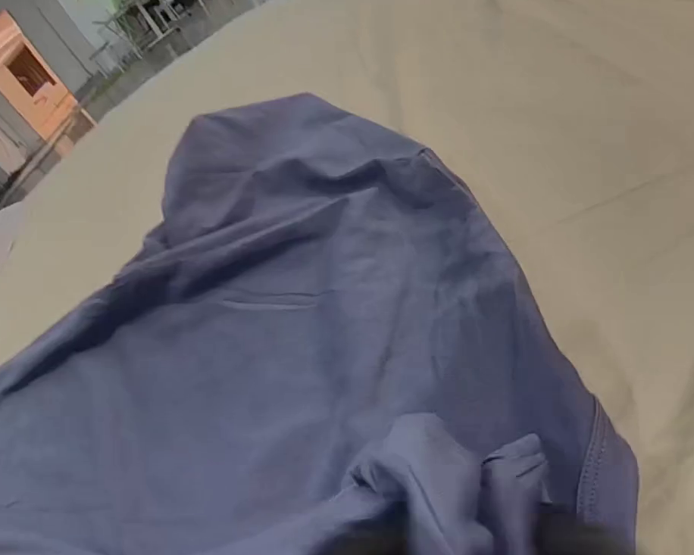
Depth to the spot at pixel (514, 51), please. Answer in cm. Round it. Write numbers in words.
Twenty-four centimetres.

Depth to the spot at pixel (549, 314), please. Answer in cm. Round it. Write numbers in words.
Fourteen centimetres.

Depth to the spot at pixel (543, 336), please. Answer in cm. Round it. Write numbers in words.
Thirteen centimetres.

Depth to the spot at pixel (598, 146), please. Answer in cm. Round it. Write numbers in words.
Seventeen centimetres.

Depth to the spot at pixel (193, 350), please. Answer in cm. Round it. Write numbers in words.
Twenty-one centimetres.

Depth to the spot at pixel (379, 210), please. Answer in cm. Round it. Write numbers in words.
Twenty centimetres.

